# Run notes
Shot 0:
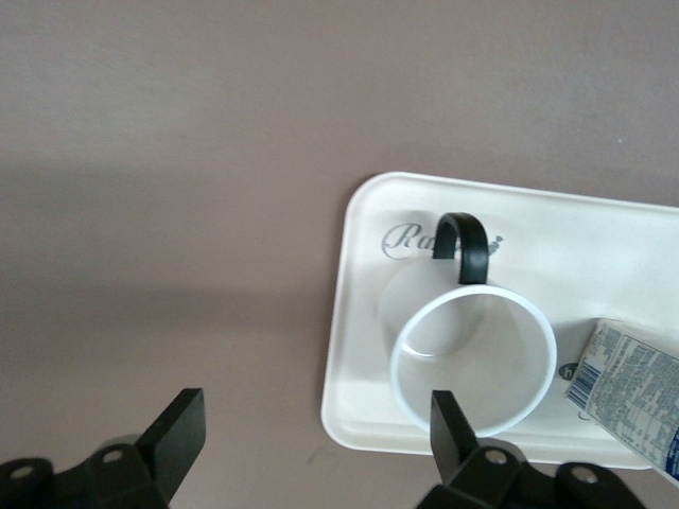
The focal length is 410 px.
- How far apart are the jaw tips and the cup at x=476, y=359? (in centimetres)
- The gap is 17.0 cm.
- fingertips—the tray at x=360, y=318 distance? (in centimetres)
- The tray at x=360, y=318 is 14.6 cm away.
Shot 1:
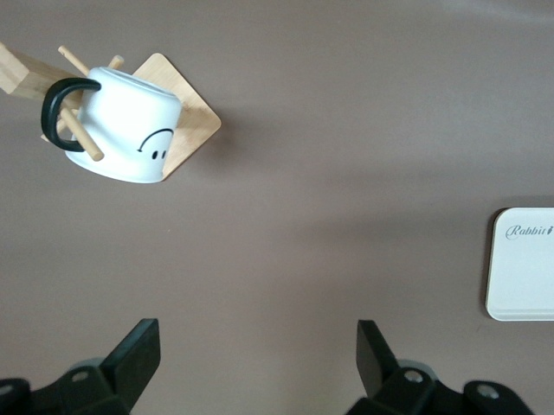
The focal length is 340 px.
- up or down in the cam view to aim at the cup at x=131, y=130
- I'd say up.
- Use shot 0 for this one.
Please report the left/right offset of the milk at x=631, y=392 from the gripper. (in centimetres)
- It comes to 20.0 cm right.
